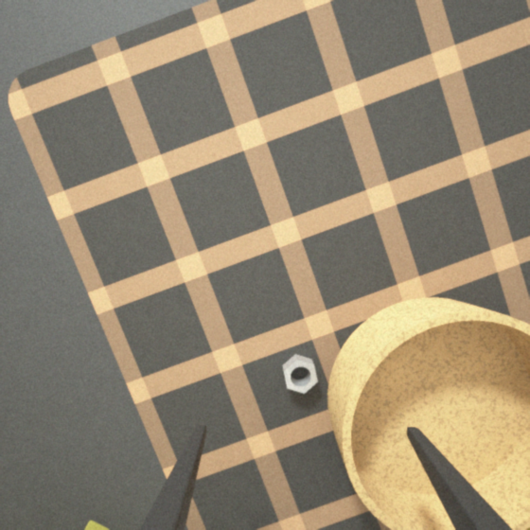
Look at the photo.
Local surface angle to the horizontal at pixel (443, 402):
0°
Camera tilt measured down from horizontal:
84°
